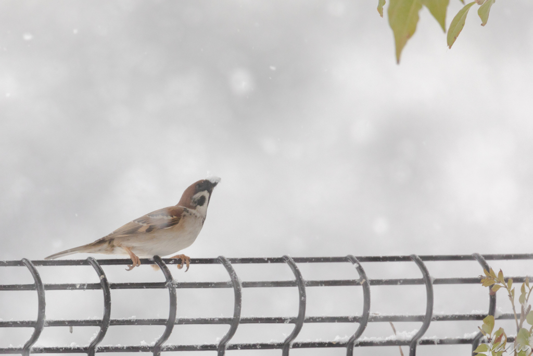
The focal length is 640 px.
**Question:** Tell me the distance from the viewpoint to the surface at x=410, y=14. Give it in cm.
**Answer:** 21.1

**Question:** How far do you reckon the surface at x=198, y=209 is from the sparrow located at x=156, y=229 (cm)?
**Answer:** 4.5

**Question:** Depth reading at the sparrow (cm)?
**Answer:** 44.7

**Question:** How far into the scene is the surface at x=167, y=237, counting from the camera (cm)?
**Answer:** 44.9

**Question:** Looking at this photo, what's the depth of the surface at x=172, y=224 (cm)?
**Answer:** 45.5

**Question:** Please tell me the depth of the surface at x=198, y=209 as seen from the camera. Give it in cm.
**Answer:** 48.2

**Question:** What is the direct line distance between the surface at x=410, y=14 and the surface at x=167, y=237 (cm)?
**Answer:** 28.3

